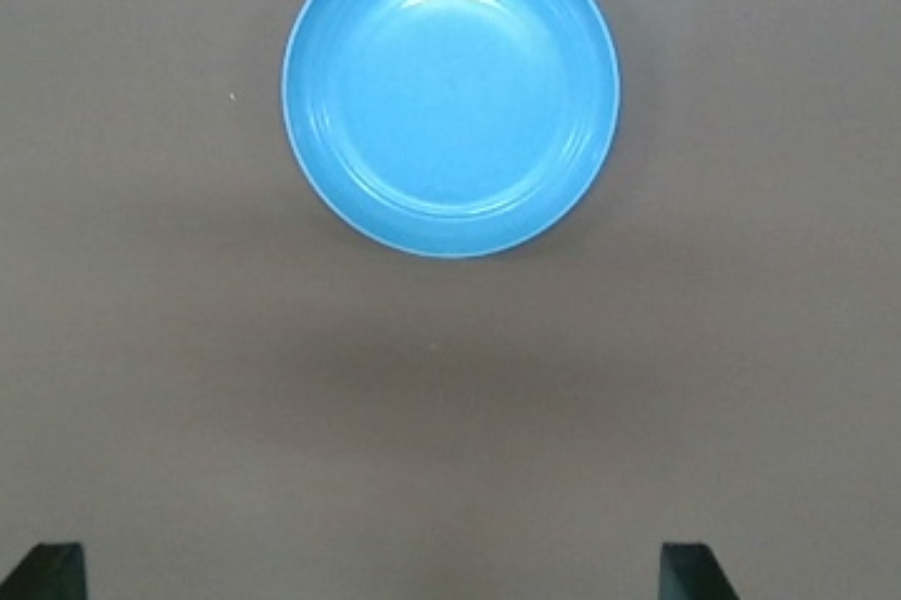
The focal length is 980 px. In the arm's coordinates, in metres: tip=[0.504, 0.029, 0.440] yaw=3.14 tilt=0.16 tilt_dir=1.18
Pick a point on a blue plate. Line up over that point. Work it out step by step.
Blue plate: pixel (453, 89)
Where the gripper would land: (464, 126)
Offset right in the picture ≈ -0.007 m
Offset up in the picture ≈ 0.023 m
Picture right, in the arm's axes = (cos(yaw), sin(yaw)) = (cos(3.14), sin(3.14)) = (-1.000, 0.002)
Picture up, in the arm's axes = (-sin(yaw), cos(yaw)) = (-0.002, -1.000)
Move = offset right * picture right + offset up * picture up = -0.007 * (-1.000, 0.002) + 0.023 * (-0.002, -1.000) = (0.007, -0.023) m
New position = tip + move = (0.504, 0.029) + (0.007, -0.023) = (0.511, 0.006) m
Length of the move = sqrt(0.007^2 + (-0.023)^2) = 0.024 m
Lined up before the move (within 0.02 m)? 0.024 >= 0.02, so no
